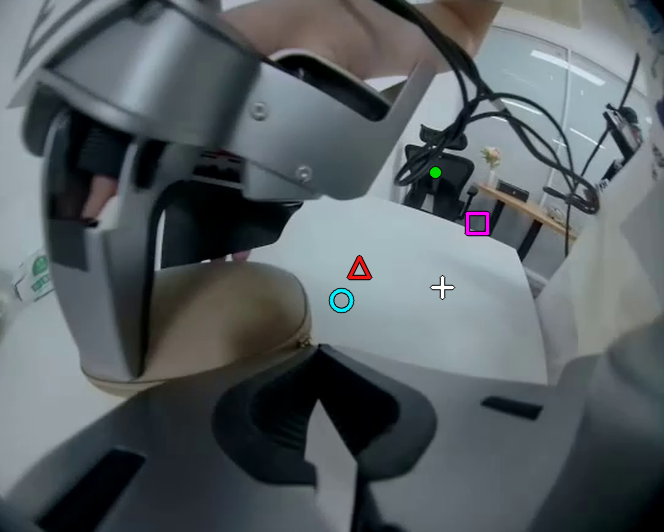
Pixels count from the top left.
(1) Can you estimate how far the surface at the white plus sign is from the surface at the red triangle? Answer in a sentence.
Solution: The segment joining the surface at the red triangle and the surface at the white plus sign has a length of 94 mm.
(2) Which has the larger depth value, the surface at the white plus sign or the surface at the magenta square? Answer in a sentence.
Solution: Comparing the surface at the magenta square and the surface at the white plus sign, the more distant object is the surface at the magenta square.
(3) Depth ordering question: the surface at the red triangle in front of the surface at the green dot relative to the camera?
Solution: yep
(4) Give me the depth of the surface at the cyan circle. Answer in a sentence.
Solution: Relative to the camera, the surface at the cyan circle sits at a depth of 164 mm.
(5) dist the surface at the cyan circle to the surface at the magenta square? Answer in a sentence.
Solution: The straight-line distance between the surface at the cyan circle and the surface at the magenta square is 2052 mm.
